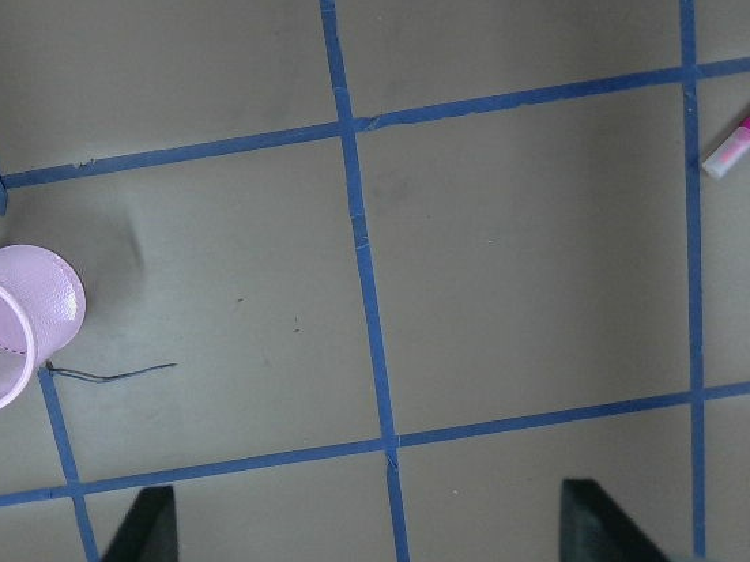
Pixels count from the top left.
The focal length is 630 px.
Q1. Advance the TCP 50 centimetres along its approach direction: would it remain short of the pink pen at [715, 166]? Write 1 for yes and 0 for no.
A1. 0

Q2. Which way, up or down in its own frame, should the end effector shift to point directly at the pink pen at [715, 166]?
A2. up

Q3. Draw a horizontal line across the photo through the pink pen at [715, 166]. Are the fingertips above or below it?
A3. below

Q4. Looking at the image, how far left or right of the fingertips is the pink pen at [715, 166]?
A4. 0.266 metres right

